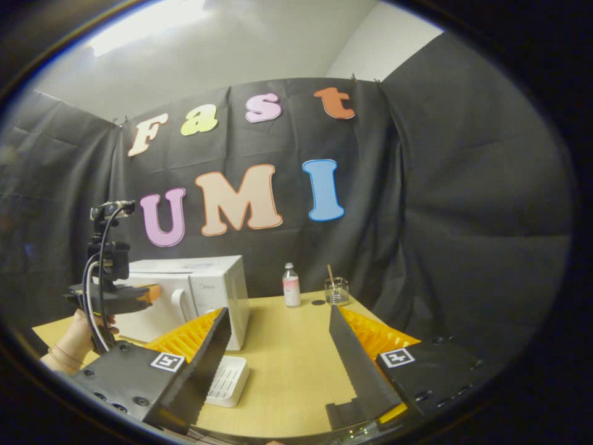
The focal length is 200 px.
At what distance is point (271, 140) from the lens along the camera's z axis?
2.831 ft

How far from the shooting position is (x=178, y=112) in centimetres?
85.5

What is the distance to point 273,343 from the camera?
0.439 metres

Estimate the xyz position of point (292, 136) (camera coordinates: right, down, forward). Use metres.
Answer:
(-0.011, -0.466, 0.869)

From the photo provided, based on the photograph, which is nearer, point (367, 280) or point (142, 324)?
point (142, 324)

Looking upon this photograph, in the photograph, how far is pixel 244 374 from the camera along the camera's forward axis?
0.881ft

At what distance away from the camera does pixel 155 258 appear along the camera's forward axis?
80.8cm

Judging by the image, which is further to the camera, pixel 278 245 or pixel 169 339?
pixel 278 245

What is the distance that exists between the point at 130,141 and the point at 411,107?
5.392ft

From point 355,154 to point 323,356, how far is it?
3.004 ft

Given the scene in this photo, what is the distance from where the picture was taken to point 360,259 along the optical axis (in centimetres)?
88.1

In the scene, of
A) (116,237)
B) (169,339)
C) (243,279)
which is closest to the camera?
(169,339)

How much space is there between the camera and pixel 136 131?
83.7 centimetres

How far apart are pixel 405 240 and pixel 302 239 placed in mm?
510

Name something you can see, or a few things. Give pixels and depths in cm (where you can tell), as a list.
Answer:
- table (283, 364): 33.5 cm
- microwave (209, 284): 37.6 cm
- white tray (228, 380)

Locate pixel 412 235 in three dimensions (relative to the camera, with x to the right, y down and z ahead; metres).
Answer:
(0.549, 0.067, 0.824)

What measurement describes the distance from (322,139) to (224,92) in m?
0.685

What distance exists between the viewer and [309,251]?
2.824 ft
